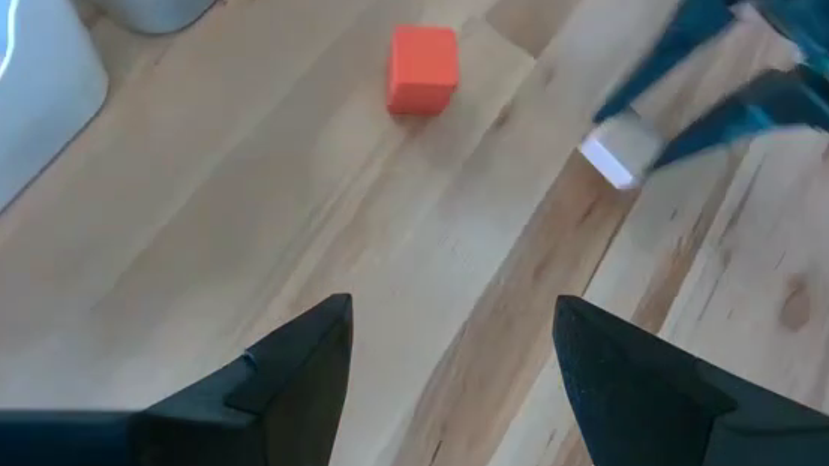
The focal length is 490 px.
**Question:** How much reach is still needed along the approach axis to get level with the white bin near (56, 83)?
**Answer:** approximately 9.4 centimetres

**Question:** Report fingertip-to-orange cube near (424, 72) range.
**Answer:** approximately 14.6 centimetres

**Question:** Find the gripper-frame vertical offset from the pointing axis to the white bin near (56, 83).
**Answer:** 4.7 centimetres up

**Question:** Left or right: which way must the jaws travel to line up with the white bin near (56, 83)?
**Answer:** left

